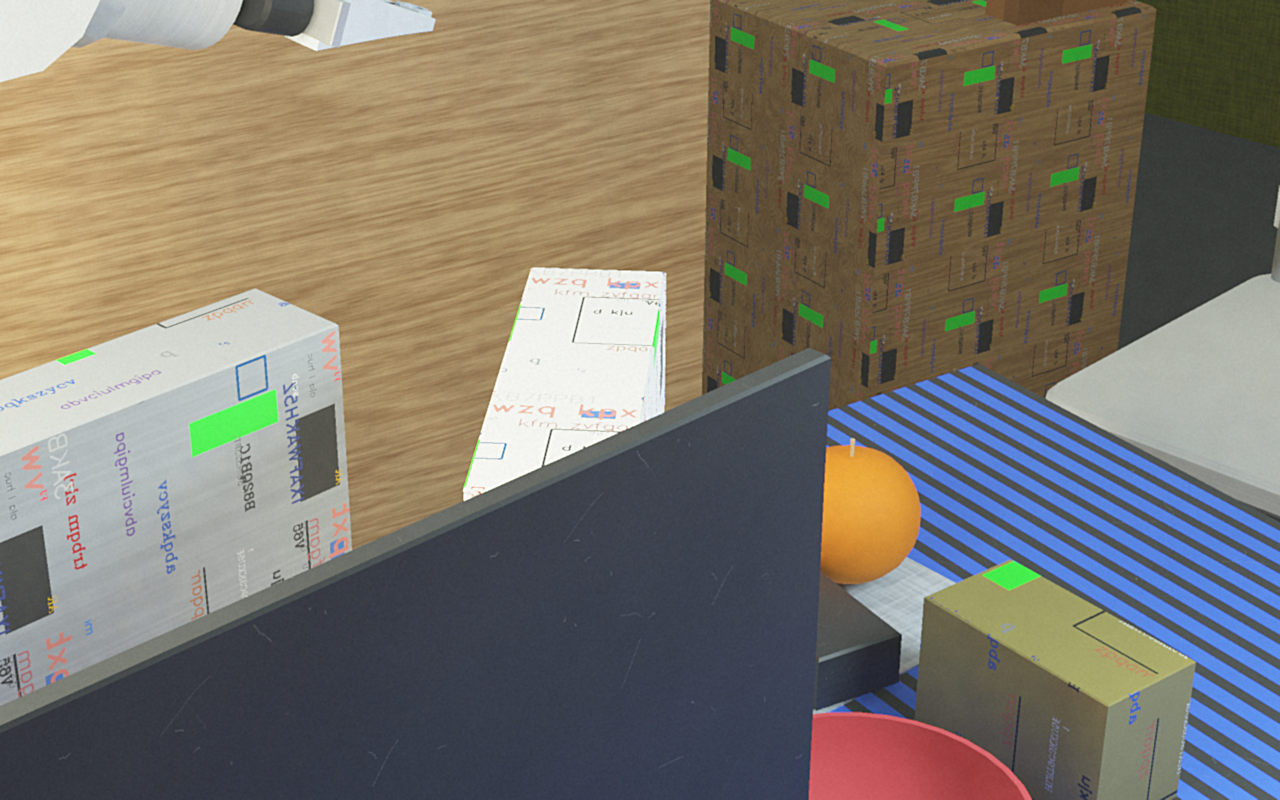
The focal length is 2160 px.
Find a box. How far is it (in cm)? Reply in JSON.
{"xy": [1054, 688], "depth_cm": 102.3}
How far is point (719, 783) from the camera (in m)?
0.610
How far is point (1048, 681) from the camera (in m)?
1.025
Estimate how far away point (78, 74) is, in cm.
142.6
